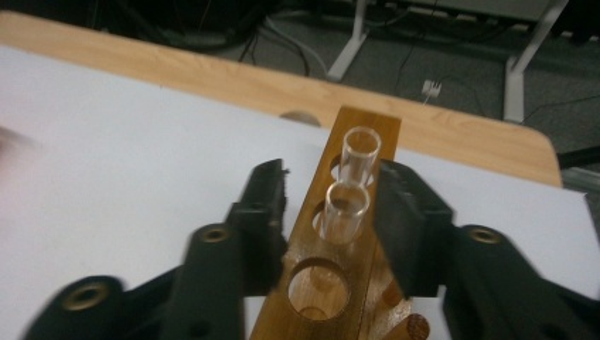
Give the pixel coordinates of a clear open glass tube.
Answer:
[344,207]

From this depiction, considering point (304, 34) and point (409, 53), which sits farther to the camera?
point (304, 34)

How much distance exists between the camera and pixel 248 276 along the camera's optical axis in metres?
0.078

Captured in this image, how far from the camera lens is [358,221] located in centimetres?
10.7

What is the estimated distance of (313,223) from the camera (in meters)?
0.130

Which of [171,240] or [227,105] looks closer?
[171,240]

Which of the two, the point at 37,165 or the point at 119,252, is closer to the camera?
the point at 119,252

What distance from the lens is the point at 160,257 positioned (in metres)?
0.210

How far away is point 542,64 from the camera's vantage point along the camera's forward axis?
1492 millimetres

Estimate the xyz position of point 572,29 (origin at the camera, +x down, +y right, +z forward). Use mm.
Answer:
(-711, 1383, 1551)

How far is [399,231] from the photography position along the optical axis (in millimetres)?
81

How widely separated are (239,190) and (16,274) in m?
0.155

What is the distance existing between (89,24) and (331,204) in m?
1.627

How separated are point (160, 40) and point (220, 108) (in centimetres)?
134.5

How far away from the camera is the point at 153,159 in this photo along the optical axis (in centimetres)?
26.6

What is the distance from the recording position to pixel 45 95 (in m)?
0.322

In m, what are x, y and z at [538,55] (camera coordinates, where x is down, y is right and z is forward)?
(-0.572, 1.205, 1.538)

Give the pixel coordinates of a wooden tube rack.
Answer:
(321,282)

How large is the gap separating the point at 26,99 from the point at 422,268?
0.409 meters
